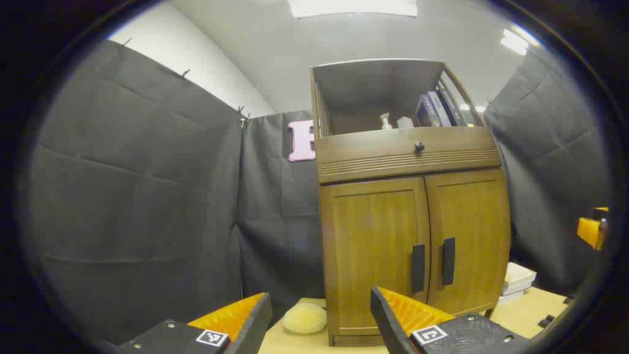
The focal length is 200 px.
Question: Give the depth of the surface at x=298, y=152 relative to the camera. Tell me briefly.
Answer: Estimated at 116.6 centimetres.

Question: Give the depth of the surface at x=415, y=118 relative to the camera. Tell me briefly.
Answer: Estimated at 89.4 centimetres.

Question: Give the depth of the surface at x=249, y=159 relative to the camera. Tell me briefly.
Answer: Estimated at 117.8 centimetres.

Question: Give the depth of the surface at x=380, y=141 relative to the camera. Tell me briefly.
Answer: Estimated at 49.1 centimetres.

